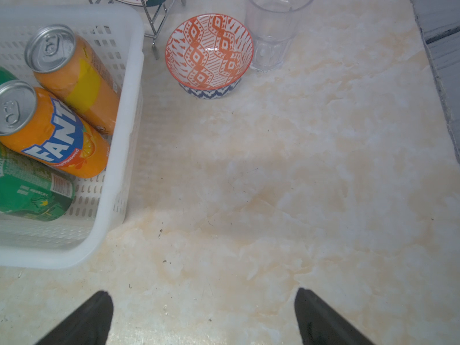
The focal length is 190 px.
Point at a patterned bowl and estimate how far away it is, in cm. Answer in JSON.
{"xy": [211, 46], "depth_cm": 29.2}
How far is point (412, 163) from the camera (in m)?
0.248
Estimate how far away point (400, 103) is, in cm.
26.9
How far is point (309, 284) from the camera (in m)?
0.226
